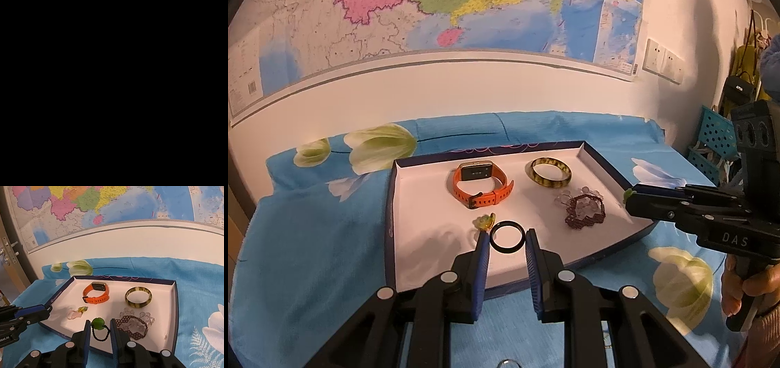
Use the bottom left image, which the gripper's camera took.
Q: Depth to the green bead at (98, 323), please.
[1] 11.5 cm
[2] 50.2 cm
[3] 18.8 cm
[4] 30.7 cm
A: 1
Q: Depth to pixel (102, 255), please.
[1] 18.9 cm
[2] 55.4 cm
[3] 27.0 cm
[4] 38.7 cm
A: 4
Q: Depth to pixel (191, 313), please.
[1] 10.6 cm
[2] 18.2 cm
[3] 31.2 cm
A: 2
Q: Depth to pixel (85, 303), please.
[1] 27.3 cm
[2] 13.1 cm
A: 1
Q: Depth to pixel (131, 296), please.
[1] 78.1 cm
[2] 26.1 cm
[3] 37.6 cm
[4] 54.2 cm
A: 2
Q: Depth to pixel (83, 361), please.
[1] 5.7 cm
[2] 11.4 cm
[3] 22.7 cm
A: 1
